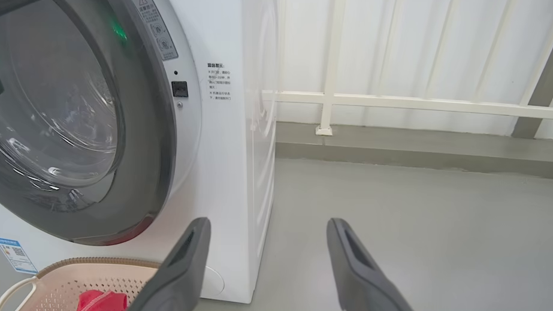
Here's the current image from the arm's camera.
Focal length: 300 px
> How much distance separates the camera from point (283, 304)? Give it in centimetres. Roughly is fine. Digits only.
62
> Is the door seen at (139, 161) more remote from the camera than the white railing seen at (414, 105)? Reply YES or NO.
NO
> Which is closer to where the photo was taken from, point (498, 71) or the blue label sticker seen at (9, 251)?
blue label sticker seen at (9, 251)
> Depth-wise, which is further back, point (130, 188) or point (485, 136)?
point (485, 136)
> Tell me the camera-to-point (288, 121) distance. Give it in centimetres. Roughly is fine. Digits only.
144
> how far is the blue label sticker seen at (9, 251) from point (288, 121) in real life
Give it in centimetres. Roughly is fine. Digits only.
113
